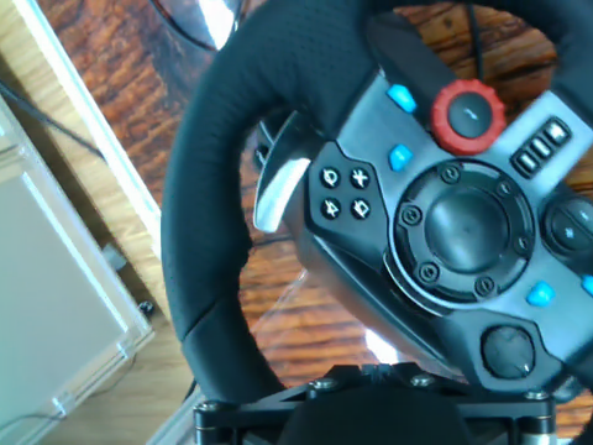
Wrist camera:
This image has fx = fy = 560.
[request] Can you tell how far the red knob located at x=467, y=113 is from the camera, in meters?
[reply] 0.267 meters
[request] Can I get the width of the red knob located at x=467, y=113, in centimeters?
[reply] 3.6 centimeters
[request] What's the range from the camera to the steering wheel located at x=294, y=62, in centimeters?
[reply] 25.0 centimeters
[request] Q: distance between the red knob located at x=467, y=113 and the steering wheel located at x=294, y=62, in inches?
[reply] 3.3 inches
